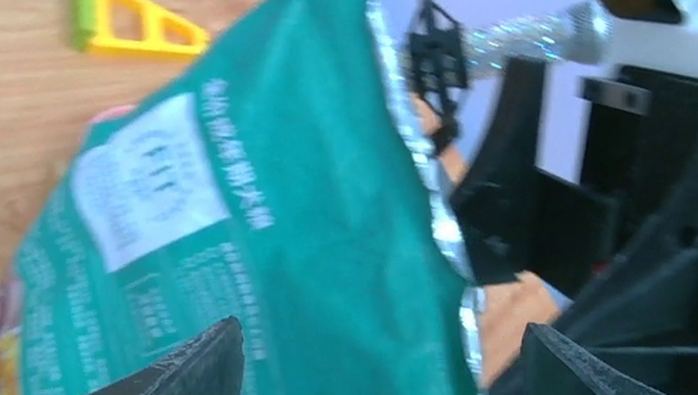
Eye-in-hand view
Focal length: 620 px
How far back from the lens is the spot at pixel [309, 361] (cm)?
It's 21.3 cm away.
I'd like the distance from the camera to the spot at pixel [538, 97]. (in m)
It's 0.262 m away.
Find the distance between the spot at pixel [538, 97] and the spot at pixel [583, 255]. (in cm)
The distance is about 7.0 cm.
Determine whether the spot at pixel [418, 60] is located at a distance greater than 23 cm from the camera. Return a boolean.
true
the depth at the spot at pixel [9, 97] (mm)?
Depth: 540 mm.
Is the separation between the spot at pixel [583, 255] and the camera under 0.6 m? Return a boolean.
true
